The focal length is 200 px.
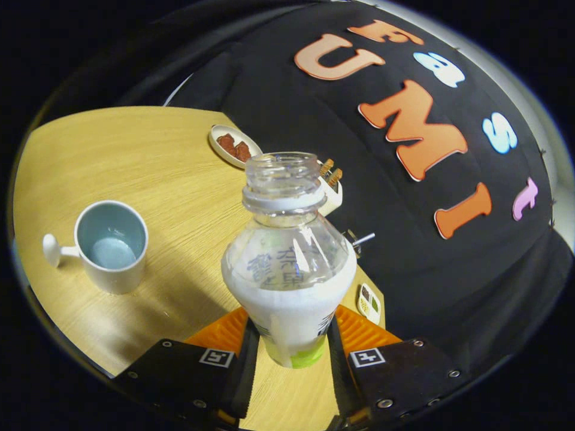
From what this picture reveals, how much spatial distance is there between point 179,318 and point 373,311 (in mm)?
572

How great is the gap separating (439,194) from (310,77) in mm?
670

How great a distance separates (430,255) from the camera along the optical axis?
0.627 m

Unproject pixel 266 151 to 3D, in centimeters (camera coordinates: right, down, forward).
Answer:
(-8.2, -28.2, 71.1)

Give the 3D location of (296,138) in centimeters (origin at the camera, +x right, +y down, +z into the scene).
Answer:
(2.9, -31.6, 65.4)

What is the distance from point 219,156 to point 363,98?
0.514 meters

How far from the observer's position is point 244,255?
7.8 centimetres

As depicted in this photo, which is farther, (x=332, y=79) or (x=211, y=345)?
(x=332, y=79)

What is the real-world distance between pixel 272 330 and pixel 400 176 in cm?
66.2

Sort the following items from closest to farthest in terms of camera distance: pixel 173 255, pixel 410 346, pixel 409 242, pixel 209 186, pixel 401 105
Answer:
pixel 410 346, pixel 173 255, pixel 209 186, pixel 401 105, pixel 409 242

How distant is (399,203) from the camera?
1.995 ft

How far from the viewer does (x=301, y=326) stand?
7.9cm

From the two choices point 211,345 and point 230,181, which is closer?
point 211,345

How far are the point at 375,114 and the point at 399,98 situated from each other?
0.402 ft

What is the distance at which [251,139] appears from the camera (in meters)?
0.673

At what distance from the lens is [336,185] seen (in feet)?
1.641

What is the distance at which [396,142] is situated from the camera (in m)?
0.534

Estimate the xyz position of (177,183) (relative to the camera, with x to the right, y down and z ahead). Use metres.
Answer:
(-0.208, -0.071, 0.326)

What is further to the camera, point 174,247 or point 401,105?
point 401,105

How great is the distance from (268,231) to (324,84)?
72.6 cm

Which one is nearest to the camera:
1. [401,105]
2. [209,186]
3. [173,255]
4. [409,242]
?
[173,255]

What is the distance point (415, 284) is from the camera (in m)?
0.691

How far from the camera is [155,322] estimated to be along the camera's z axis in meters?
0.162
